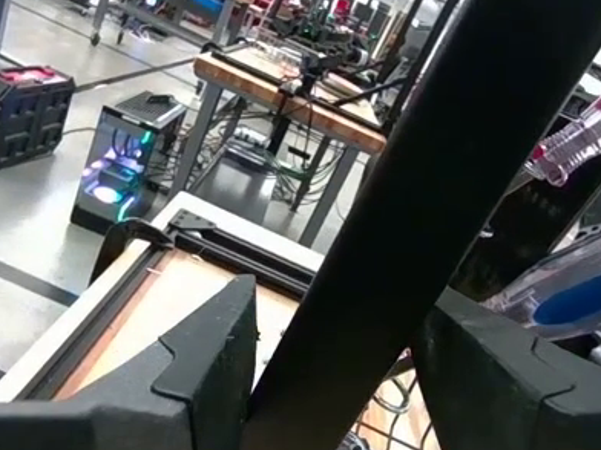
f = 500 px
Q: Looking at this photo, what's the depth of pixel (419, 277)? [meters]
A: About 0.09 meters.
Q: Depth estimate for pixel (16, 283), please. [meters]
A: About 1.55 meters.
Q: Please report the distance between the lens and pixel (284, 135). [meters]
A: About 3.21 meters.
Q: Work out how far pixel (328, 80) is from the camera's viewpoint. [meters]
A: About 2.01 meters.
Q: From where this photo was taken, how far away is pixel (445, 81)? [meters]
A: About 0.08 meters.
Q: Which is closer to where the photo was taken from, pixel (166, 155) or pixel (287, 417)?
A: Pixel (287, 417).
